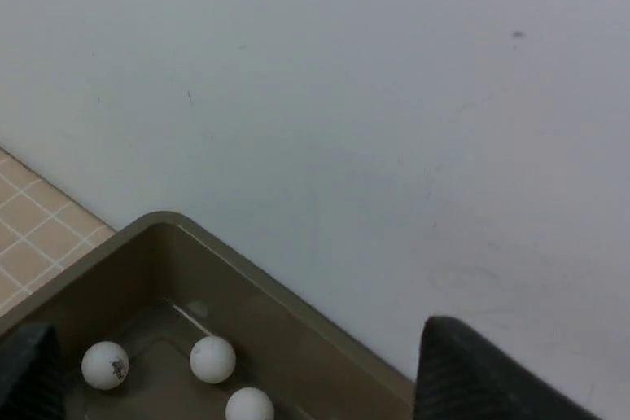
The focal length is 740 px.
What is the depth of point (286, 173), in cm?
54.1
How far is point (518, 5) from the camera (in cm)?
35.7
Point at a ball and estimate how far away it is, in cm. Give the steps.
Location: (106, 360)
Opposite edges: (81, 365), (129, 365)
Apparent size = 129 - 81 = 48 px
Real size: about 3.9 cm
Depth = focal length * real size / apparent size = 740 * 3.9 / 48 = 60.1 cm
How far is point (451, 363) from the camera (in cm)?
10.3
